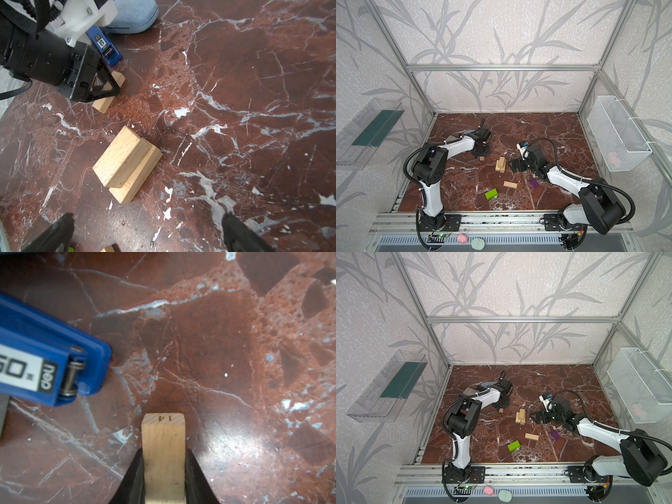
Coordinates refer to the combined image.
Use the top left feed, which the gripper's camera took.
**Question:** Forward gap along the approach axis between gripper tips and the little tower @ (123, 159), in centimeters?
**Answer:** 6.8 centimeters

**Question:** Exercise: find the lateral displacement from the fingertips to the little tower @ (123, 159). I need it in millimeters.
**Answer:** 22 millimeters left

